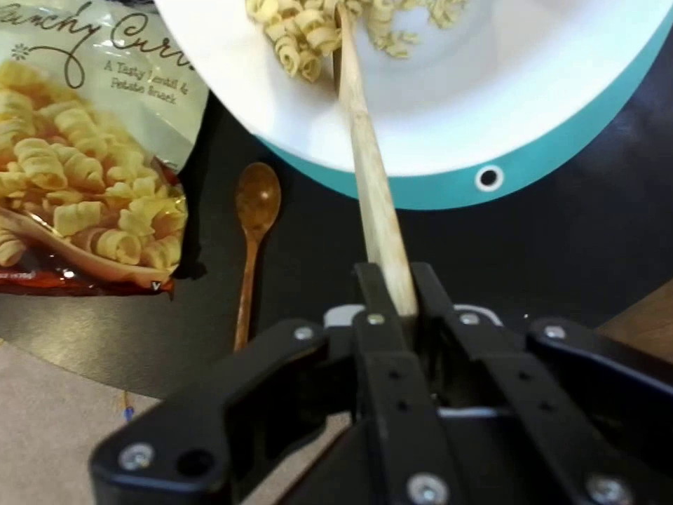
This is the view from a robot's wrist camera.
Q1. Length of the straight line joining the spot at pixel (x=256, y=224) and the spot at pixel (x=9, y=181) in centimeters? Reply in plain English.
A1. It comes to 20.5 cm.

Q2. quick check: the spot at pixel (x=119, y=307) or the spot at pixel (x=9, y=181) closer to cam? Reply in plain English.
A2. The spot at pixel (x=9, y=181), I think.

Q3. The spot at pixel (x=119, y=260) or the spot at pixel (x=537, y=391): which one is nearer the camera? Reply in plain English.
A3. Closer: the spot at pixel (x=537, y=391)

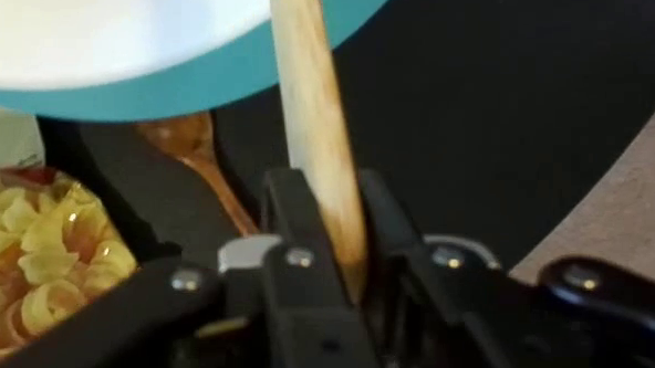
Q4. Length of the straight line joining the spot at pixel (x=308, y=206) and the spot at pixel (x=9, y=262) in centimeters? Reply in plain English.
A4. It comes to 33.7 cm.

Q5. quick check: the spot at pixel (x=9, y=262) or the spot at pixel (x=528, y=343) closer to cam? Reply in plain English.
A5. The spot at pixel (x=528, y=343), I think.

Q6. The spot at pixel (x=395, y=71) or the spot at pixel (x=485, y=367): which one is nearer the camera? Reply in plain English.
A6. Closer: the spot at pixel (x=485, y=367)

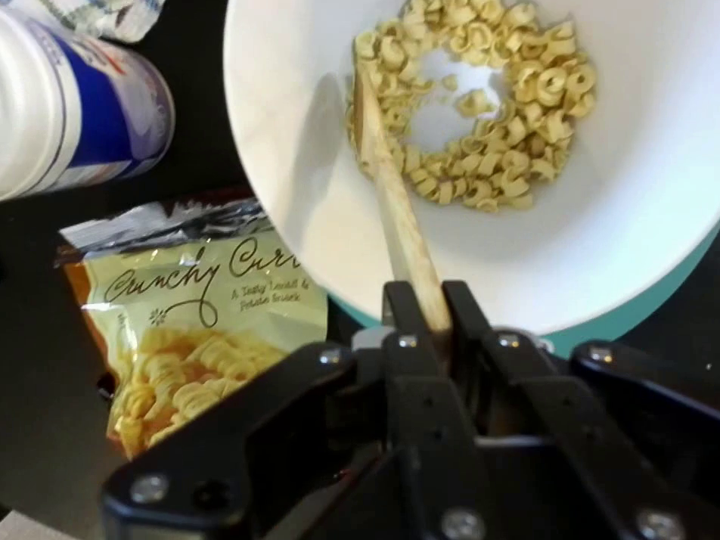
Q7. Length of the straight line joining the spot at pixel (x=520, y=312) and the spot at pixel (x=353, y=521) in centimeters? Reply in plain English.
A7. It comes to 28.3 cm.

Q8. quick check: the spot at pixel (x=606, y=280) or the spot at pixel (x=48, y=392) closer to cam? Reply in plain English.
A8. The spot at pixel (x=606, y=280), I think.

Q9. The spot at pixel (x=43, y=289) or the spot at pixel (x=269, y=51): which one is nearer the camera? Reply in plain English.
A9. Closer: the spot at pixel (x=269, y=51)

